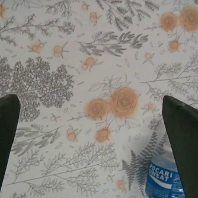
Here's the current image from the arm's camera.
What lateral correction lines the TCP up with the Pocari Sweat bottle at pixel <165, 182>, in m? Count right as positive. 0.101
